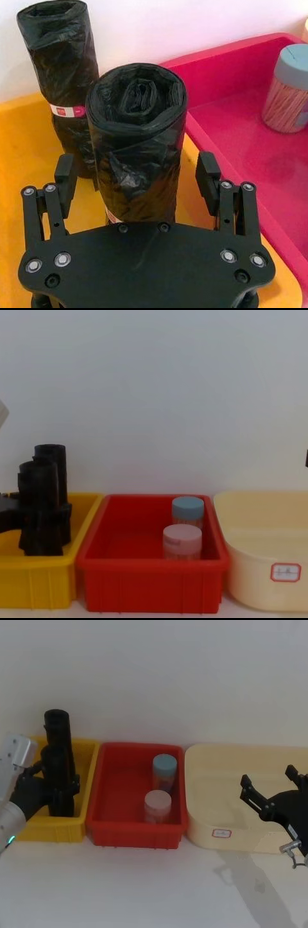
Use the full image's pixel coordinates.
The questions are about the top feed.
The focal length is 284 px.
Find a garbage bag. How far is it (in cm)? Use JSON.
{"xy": [138, 142], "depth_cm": 10.2}
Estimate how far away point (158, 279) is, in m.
0.097
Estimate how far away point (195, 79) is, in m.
0.324
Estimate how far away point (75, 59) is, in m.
0.195
